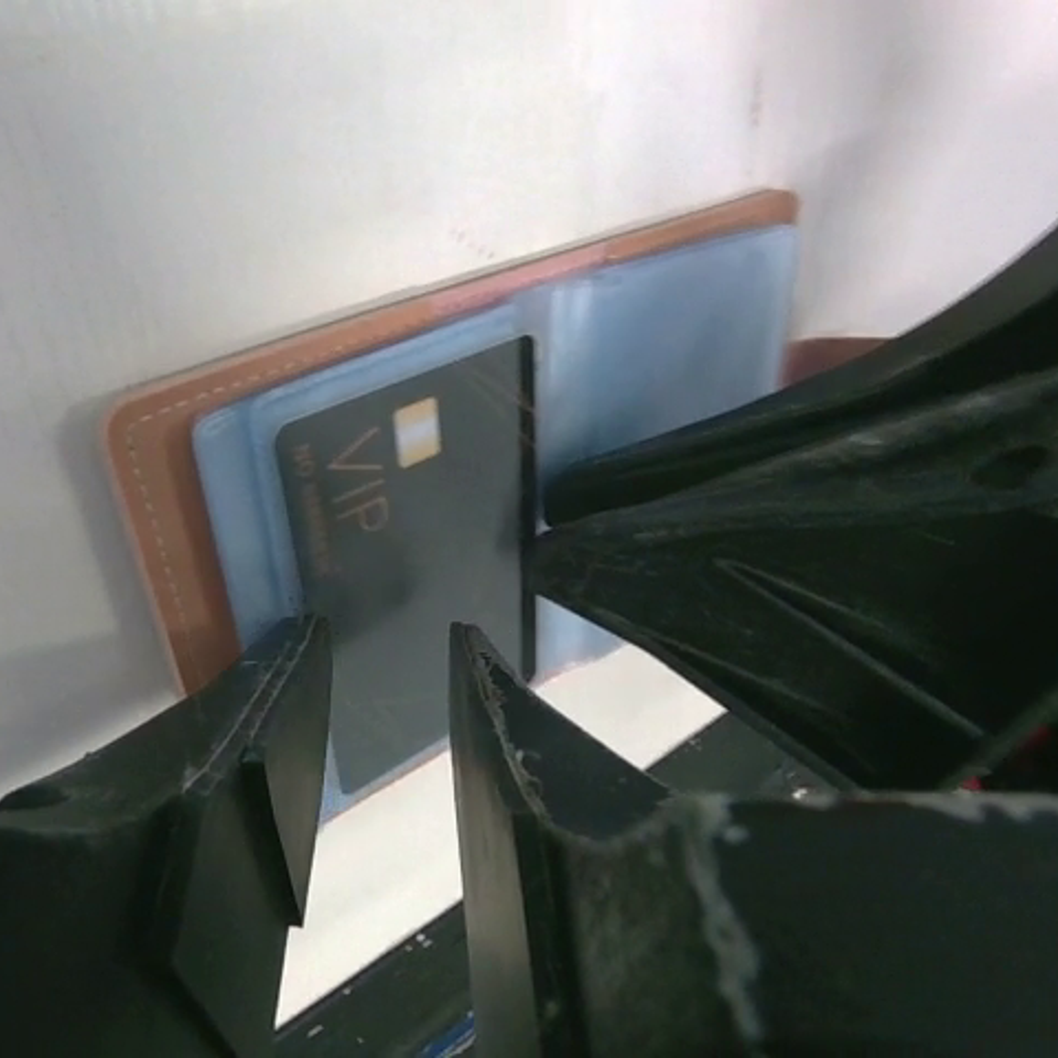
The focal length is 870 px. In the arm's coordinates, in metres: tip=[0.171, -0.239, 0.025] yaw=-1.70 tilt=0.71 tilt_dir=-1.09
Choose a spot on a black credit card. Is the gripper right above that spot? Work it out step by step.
Black credit card: at (411, 479)
Where the gripper would land: (352, 601)
Gap right in the picture ~ 0.013 m
Gap up in the picture ~ 0.021 m
Picture right, in the arm's axes = (cos(yaw), sin(yaw)) = (cos(-1.70), sin(-1.70)) = (-0.129, -0.992)
Picture up, in the arm's axes = (-sin(yaw), cos(yaw)) = (0.992, -0.129)
Move = gap right * picture right + gap up * picture up = 0.013 * (-0.129, -0.992) + 0.021 * (0.992, -0.129) = (0.019, -0.016) m
New position = tip + move = (0.171, -0.239) + (0.019, -0.016) = (0.190, -0.255) m
Length of the move = sqrt(0.019**2 + (-0.016)**2) = 0.025 m
Lined up (within 0.02 m)? 0.025 >= 0.02, so no
